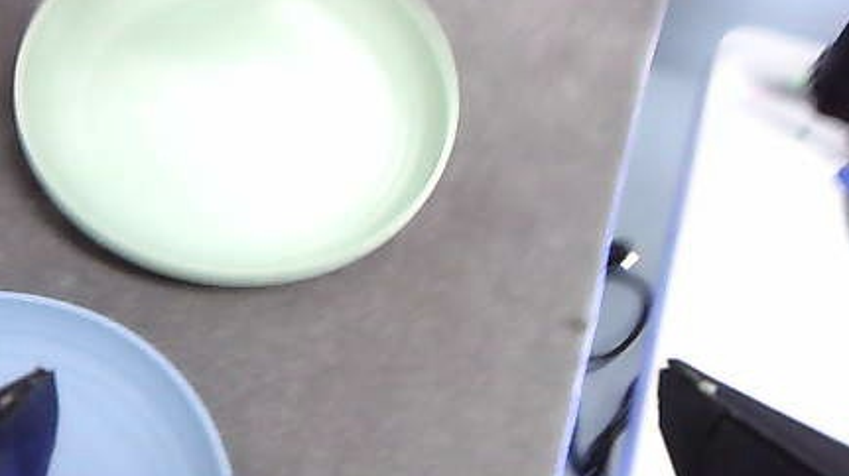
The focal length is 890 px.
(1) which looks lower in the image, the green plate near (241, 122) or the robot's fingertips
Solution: the robot's fingertips
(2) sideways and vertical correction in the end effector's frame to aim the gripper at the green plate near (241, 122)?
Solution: 6.0 centimeters to the left; 4.3 centimeters down
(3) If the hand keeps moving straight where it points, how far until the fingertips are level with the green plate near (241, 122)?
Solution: 33.0 centimeters
